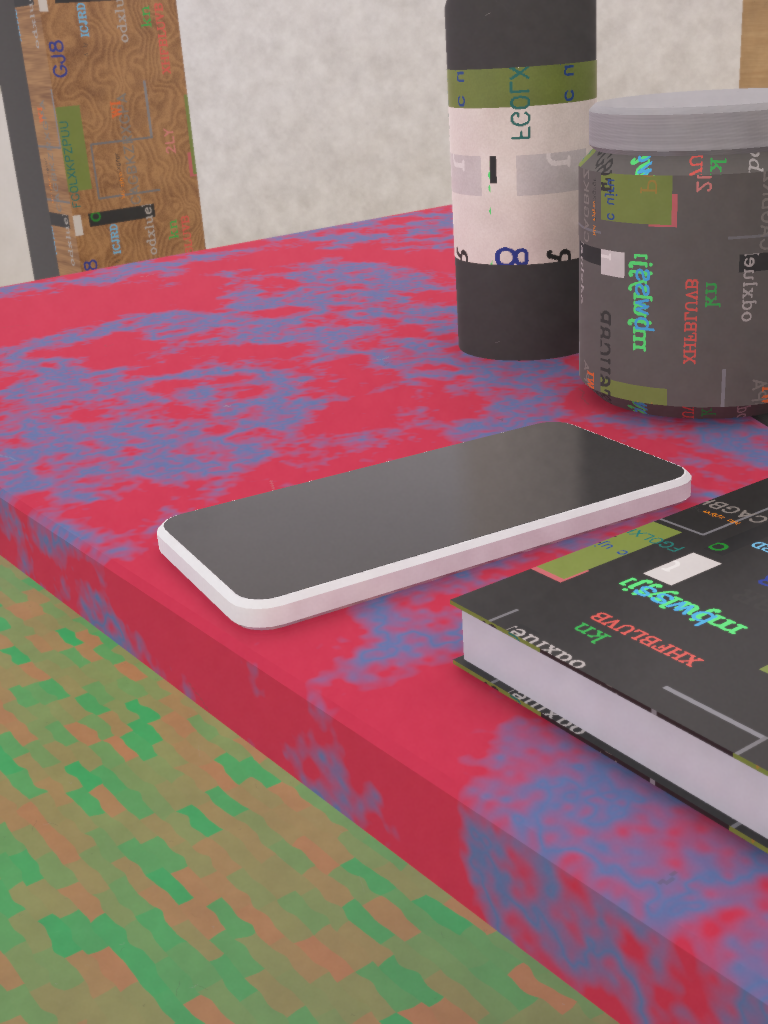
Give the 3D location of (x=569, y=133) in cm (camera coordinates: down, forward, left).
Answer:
(-14.8, 46.8, -7.3)

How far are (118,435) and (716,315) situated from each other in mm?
215

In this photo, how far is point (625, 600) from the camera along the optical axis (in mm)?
253

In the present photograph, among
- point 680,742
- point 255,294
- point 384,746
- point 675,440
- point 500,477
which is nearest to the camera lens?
point 680,742

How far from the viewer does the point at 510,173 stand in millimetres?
471

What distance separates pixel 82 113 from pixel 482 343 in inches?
51.04

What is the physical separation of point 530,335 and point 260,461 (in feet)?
0.486

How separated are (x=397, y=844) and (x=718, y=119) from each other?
0.813ft

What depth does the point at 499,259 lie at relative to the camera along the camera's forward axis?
19.11 inches

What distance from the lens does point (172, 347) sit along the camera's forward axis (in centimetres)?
56.0

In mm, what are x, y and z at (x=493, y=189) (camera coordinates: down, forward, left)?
(-128, 476, -44)

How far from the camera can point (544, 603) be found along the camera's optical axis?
25.4 cm

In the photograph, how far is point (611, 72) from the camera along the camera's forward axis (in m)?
3.702

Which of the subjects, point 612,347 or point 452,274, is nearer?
point 612,347

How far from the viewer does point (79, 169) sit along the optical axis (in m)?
1.642

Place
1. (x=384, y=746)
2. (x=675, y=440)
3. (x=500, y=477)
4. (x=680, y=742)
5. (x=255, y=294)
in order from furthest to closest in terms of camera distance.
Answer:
(x=255, y=294) → (x=675, y=440) → (x=500, y=477) → (x=384, y=746) → (x=680, y=742)

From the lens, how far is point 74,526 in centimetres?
35.9

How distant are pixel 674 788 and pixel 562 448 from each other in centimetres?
17.0

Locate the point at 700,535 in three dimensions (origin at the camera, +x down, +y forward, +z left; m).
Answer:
(0.006, 0.281, -0.074)

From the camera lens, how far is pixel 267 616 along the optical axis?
0.285m

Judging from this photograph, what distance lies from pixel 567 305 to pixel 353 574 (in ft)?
0.777

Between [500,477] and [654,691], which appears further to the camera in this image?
[500,477]
